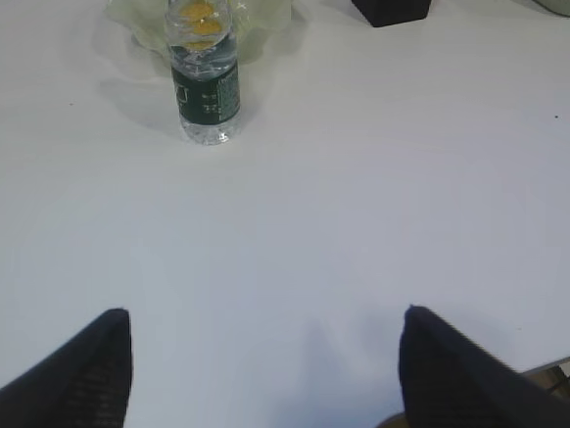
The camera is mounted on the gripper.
For a student exercise: find the displacement, in the gripper frame, from the fingertips to the bottle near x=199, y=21. Roughly is fine. Spell it out.
left forty-nine millimetres, up seventy-nine millimetres, forward three hundred two millimetres
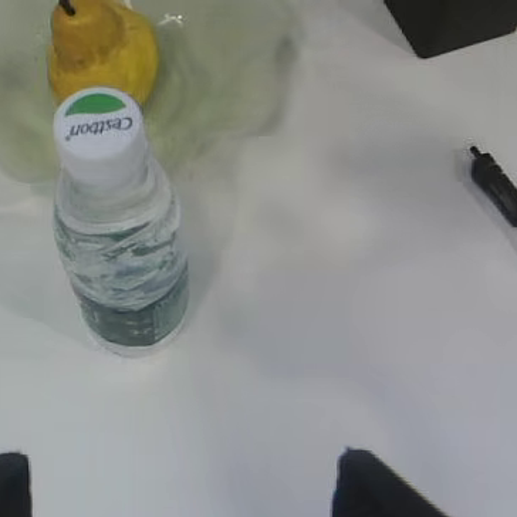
For a student exercise: find the displacement, in the gripper frame, from the fingertips to the lumpy yellow pear. Roughly is fine. Spell it out.
left forty-one millimetres, up seventy-five millimetres, forward three hundred twenty-one millimetres
